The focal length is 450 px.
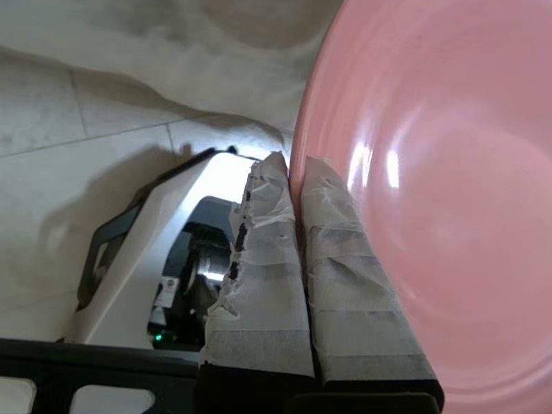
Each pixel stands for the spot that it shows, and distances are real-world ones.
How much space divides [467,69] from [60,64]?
925 mm

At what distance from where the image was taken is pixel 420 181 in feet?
0.547

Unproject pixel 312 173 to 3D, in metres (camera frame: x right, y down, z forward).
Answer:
(0.010, -0.009, 0.125)

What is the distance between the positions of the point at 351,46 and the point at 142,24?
510mm

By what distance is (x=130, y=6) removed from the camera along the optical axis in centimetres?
55.2

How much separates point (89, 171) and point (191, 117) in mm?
263

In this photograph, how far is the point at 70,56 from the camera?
659 millimetres

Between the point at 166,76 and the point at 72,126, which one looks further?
the point at 72,126

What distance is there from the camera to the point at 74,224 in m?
1.009

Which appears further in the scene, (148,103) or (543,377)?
(148,103)

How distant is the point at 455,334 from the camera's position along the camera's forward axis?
0.181 m

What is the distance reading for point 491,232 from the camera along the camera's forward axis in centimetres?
17.9

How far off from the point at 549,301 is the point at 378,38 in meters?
0.133

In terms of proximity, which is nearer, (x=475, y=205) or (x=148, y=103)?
(x=475, y=205)

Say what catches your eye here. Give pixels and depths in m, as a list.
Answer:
- pink plate (505,186): 0.178 m

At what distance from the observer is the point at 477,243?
0.585 feet

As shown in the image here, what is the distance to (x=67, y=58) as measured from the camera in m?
0.689

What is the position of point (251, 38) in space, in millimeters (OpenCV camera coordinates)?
(-34, -231, 616)
